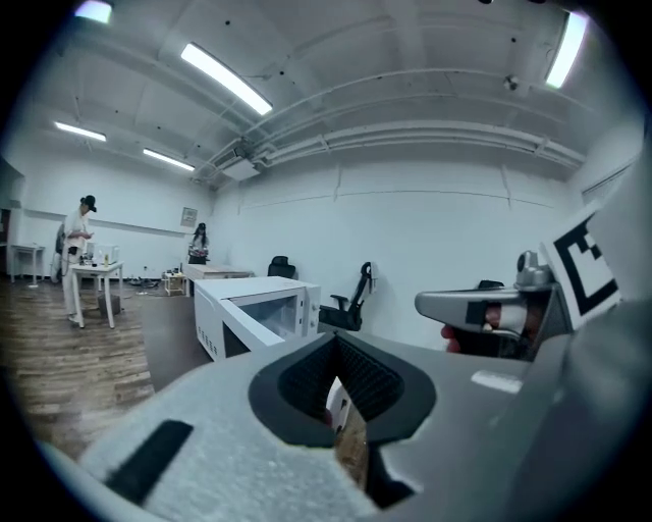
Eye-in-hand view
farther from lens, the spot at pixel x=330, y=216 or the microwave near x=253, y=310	spot at pixel x=330, y=216
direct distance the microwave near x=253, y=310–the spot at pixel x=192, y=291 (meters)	3.1
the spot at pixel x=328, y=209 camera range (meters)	2.3
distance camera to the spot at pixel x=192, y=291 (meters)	2.6
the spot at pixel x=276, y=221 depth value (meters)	2.8
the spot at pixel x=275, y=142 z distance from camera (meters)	2.6
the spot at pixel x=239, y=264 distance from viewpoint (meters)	3.2
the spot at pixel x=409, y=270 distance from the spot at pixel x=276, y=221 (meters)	2.4
